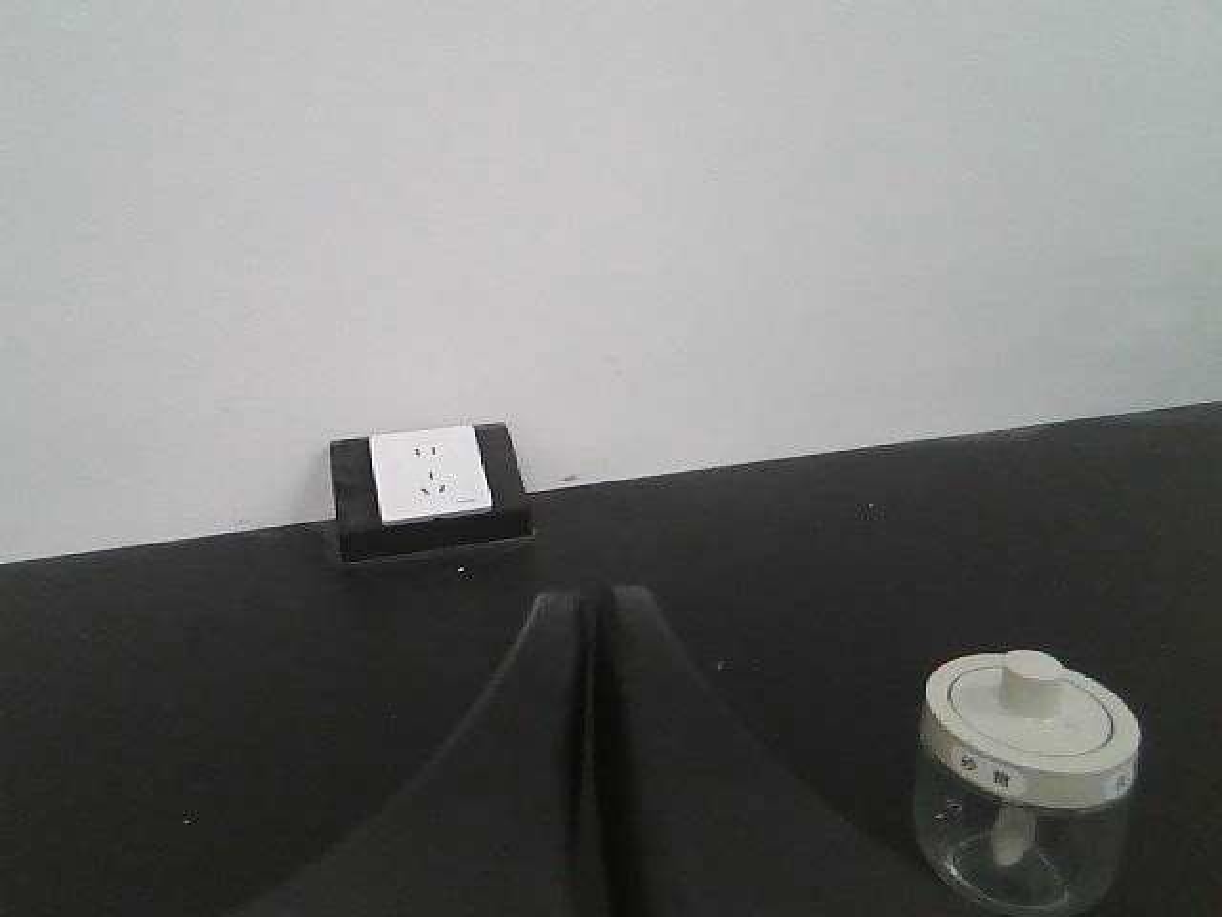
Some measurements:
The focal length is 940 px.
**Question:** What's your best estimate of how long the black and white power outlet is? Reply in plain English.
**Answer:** Approximately 5.8 inches.

